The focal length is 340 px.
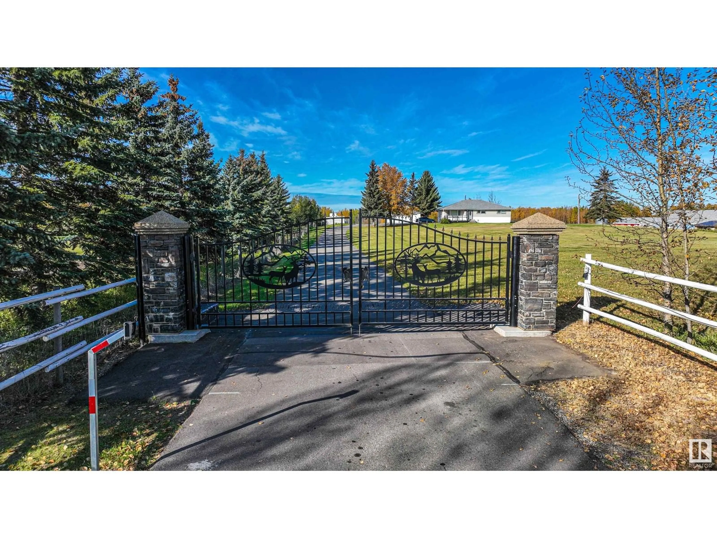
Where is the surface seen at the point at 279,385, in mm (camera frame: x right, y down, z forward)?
(-959, 1413, 4109)

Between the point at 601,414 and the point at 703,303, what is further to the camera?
the point at 703,303

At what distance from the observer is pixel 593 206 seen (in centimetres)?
612

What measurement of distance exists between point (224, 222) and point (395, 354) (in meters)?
9.24

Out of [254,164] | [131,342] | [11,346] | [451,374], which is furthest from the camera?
[254,164]

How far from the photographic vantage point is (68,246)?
718 cm

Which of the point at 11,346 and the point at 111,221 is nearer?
the point at 11,346

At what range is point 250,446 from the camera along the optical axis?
2.93 metres

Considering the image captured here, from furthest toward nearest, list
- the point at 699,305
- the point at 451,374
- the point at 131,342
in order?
the point at 699,305 → the point at 131,342 → the point at 451,374

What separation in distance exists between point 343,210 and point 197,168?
5357 mm

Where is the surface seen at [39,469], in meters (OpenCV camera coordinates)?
(-2.55, 1.60, 2.71)

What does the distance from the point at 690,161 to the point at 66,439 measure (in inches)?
327

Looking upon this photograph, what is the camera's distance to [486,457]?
2787 mm

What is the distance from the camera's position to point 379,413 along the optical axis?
3.48 m

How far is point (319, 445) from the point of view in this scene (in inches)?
116

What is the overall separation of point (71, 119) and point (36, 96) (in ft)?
1.78

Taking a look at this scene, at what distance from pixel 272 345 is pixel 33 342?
137 inches

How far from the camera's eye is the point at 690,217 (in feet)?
17.0

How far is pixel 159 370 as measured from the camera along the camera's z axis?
15.3 ft

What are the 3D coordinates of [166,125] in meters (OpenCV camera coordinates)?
(-6.79, -5.07, 11.98)

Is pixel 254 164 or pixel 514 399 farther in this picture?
pixel 254 164

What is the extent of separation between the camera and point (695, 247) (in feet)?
47.9

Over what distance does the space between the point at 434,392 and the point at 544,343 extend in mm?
2705
